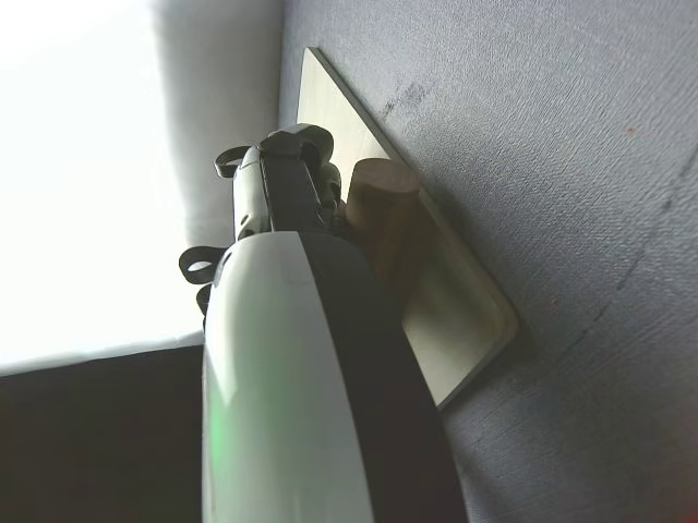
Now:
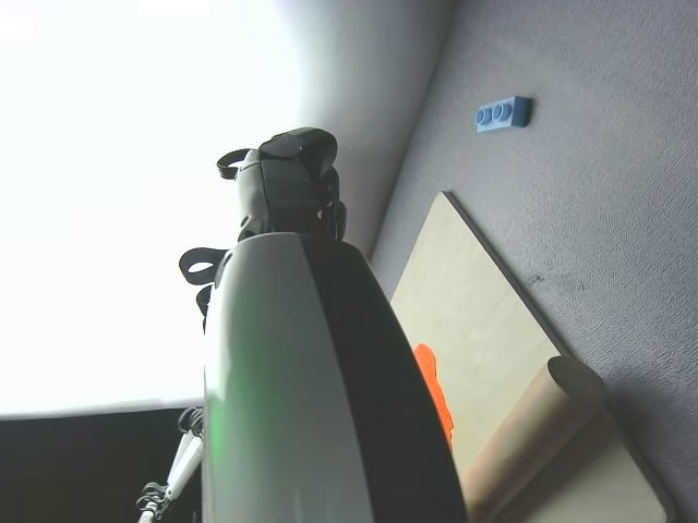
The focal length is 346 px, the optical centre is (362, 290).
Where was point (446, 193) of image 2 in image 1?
[313, 49]
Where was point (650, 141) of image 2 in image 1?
out of view
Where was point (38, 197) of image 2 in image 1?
out of view
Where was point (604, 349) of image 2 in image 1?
[446, 159]
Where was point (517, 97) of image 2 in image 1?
out of view
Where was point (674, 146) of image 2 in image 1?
out of view
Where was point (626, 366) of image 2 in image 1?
[465, 170]
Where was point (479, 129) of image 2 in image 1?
out of view
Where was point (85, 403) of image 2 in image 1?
[1, 363]
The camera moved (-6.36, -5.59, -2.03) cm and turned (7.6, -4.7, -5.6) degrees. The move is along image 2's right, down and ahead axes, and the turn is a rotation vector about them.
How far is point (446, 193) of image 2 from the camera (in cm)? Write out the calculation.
Match in image 1: (313, 49)
Lens distortion: small
Without the rotation = (313, 49) rotated by (-7.6, 4.7, 5.6) degrees = (364, 111)
Shift in x = 364 − 446 = -82 px
Pixels from centre = 364 − 362 = 2 px
Depth = (focal length × move right − pixels from centre × move ahead) ÷ shift = (346 × (-6.36) − 2 × (-2.03)) ÷ (-82) = (-2200.56 − (-4.06)) ÷ (-82) = -2196.5 ÷ (-82) = 26.8 cm
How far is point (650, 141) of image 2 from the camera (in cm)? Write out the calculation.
Match in image 1: out of view, so can't triangulate
Depth by eye ≈ 13.4 cm
